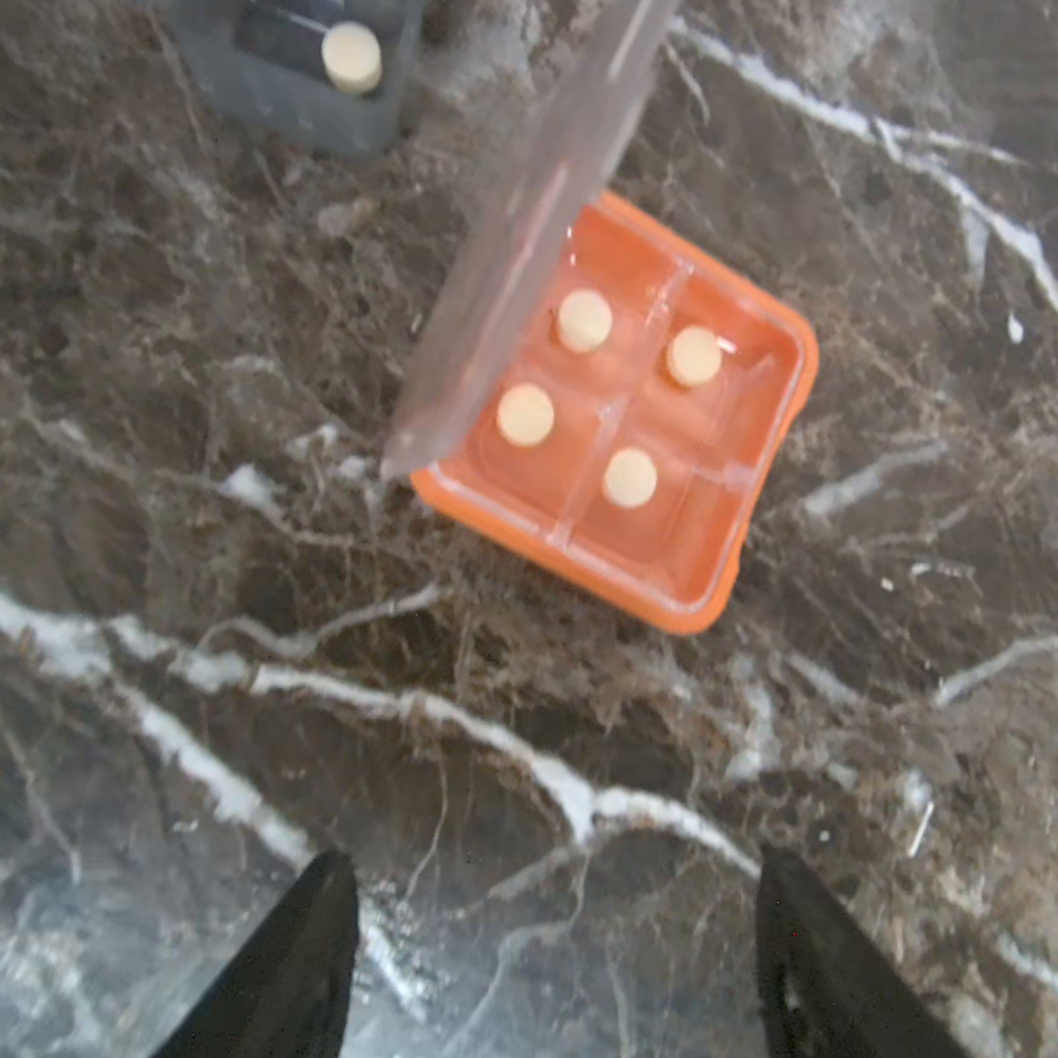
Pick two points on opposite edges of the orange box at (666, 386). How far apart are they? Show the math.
Real size: about 6.8 cm
Endpoints: (549, 569), (739, 275)
Apparent size = sqrt((739 - 549)^2 + (569 - 275)^2) = 350 px
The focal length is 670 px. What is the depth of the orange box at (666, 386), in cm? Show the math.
Depth = focal length * real size / apparent size = 670 * 6.8 / 350 = 13.0 cm
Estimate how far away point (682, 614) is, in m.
0.128
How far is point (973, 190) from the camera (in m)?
0.171
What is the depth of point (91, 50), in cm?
12.8
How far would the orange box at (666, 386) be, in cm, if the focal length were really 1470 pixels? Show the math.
Depth = focal length * real size / apparent size = 1470 * 6.8 / 350 = 28.6 cm
